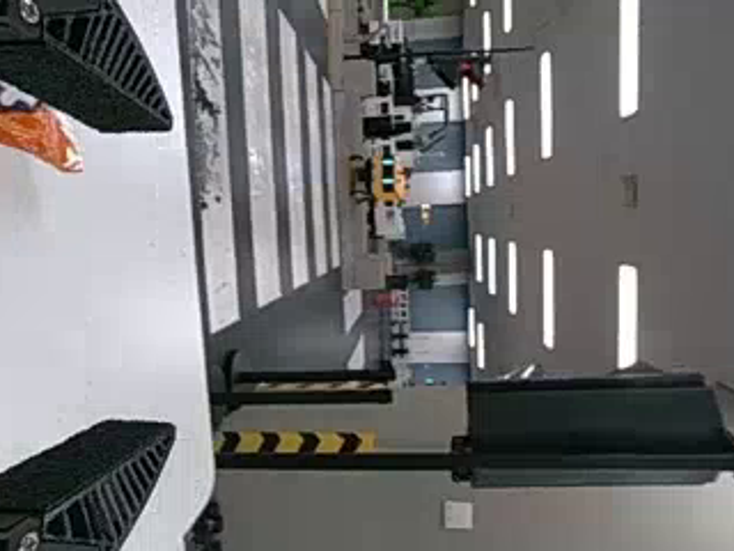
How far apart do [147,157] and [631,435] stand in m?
1.49

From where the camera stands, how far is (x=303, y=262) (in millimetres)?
4482

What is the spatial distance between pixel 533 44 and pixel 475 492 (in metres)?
6.17

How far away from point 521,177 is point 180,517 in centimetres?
780.0

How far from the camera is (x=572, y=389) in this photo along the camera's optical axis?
1.53 metres

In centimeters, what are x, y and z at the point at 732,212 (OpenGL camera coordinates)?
(194.9, 33.6, -266.4)

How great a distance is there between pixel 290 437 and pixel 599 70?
4138 millimetres

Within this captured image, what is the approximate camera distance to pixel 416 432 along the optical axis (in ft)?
7.80

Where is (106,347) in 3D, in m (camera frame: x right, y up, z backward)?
(-0.235, -0.065, -0.443)

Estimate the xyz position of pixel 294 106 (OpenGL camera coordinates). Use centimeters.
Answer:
(-62.4, 145.6, -427.8)

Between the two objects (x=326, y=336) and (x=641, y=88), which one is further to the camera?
(x=326, y=336)

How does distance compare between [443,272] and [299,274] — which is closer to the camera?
[299,274]

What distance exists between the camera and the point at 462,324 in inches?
448.14

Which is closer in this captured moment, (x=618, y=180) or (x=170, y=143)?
(x=170, y=143)

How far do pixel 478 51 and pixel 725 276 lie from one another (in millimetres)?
4388

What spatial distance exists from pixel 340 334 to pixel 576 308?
2770mm

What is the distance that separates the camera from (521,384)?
5.103 feet

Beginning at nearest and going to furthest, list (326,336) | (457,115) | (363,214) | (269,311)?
(269,311), (326,336), (363,214), (457,115)

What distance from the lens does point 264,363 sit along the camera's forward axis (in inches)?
129.96

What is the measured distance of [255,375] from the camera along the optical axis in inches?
106.53

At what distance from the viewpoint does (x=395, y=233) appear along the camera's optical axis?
9.41 meters

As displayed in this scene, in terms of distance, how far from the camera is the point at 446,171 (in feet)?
37.68

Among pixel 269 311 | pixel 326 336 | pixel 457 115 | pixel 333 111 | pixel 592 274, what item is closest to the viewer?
pixel 269 311
